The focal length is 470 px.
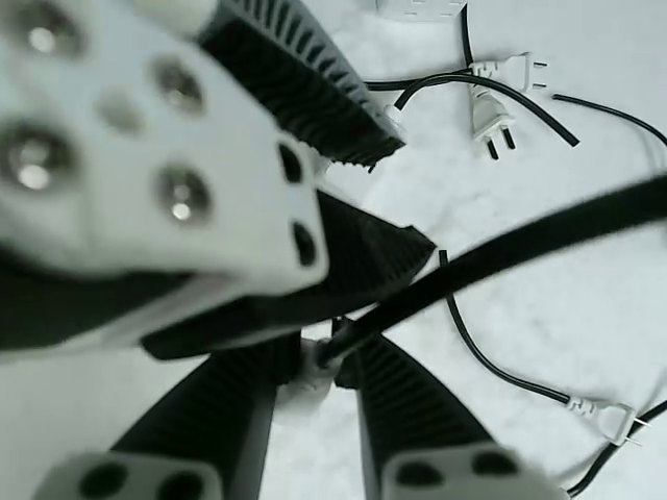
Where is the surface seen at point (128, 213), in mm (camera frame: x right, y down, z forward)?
(-23, -4, 50)

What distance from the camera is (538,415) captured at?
0.905 feet

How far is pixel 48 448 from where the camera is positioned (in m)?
0.213

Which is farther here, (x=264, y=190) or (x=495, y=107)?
(x=495, y=107)

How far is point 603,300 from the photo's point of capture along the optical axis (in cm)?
29.1

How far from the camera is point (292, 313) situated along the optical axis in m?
0.070

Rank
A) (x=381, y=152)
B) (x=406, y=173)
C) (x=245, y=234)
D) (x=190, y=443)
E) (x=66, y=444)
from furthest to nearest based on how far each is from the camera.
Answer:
(x=406, y=173), (x=66, y=444), (x=381, y=152), (x=190, y=443), (x=245, y=234)

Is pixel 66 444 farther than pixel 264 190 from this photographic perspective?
Yes

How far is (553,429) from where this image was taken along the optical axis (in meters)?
0.278

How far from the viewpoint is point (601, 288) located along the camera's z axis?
11.48 inches

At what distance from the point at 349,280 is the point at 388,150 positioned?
44 mm

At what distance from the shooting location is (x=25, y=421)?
0.693 ft

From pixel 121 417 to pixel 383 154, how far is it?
187mm

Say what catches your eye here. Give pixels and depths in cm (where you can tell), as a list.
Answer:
- black cord (500, 251)
- white plug (303, 380): 12.3 cm

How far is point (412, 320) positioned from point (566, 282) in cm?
10.2

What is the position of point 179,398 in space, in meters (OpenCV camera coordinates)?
(-0.032, 0.029, 0.093)

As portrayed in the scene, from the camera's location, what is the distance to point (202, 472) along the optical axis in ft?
0.240

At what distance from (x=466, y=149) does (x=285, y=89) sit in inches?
8.10
